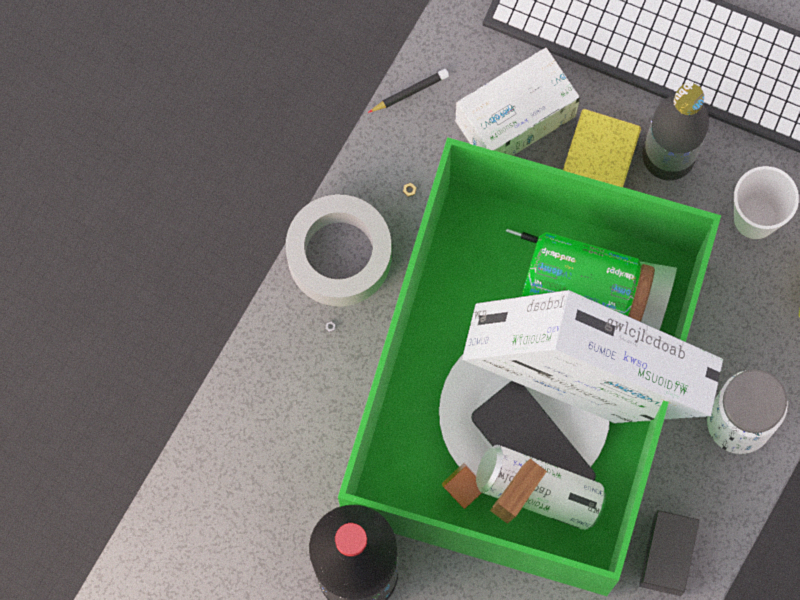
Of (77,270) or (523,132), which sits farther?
(77,270)

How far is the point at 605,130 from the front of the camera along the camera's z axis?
2.91 metres

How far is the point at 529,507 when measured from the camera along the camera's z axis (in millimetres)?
2790

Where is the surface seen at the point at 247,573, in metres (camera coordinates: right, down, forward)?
(-0.166, 0.297, 2.855)

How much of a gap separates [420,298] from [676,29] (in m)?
0.42

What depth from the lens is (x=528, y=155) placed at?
295.0 centimetres

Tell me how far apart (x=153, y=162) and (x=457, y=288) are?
875 mm

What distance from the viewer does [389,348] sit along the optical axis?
2.74 m

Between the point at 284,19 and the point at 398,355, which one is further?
the point at 284,19

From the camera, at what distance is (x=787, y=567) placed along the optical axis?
3.55 metres

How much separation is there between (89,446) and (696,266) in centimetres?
107.2

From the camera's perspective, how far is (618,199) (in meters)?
2.79

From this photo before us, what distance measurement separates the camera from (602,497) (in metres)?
2.80

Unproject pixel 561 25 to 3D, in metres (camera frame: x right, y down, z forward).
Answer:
(0.183, -0.310, 2.967)

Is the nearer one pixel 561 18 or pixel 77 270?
pixel 561 18

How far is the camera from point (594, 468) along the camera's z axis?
9.427 ft

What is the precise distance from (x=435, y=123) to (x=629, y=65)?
228mm
